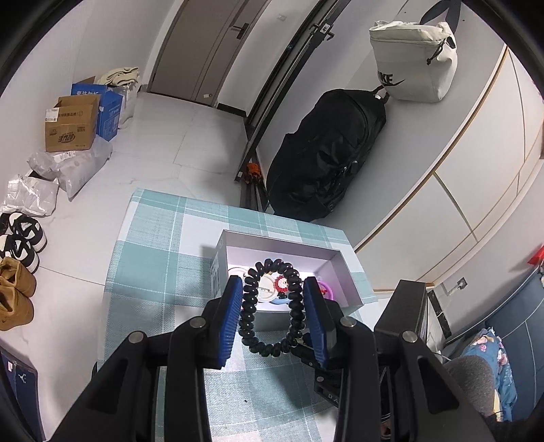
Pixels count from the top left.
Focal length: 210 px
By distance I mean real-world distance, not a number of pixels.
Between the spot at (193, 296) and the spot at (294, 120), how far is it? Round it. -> 104 centimetres.
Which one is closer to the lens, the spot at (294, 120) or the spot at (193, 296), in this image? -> The spot at (193, 296).
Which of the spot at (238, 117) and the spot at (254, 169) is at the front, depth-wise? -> The spot at (254, 169).
